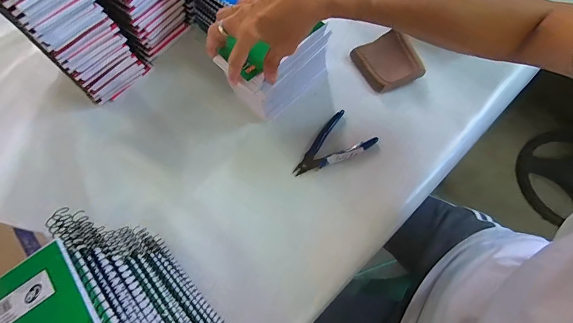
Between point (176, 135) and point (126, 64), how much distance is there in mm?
142

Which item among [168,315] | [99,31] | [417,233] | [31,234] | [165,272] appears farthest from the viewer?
[417,233]

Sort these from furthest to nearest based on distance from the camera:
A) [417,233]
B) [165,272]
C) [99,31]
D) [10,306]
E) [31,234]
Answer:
1. [417,233]
2. [99,31]
3. [31,234]
4. [165,272]
5. [10,306]

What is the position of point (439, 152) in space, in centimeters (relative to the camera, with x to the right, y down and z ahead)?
(21.6, -1.3, 44.7)

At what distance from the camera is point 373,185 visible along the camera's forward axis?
1.431 feet

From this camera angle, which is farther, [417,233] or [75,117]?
[417,233]

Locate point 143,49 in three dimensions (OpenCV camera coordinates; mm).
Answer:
(-234, -183, 520)

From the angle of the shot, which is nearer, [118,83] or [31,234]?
[31,234]

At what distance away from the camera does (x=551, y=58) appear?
1.022ft

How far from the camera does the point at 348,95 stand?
486 millimetres

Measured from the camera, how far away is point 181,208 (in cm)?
42.5

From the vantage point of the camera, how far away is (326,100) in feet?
1.612

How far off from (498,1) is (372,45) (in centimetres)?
20.1

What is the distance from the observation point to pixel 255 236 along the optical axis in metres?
0.413

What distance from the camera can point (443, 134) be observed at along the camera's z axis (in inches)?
17.95

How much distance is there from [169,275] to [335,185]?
0.760ft

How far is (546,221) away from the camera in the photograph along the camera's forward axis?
1.269 metres

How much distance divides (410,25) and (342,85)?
0.577 ft

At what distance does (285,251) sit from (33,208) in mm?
349

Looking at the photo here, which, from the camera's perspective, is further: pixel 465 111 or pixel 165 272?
pixel 465 111

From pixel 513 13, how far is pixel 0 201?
666 millimetres

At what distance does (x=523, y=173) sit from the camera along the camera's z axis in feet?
4.281

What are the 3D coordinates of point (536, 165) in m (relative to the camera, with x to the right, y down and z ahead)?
(1.060, 0.019, 1.353)
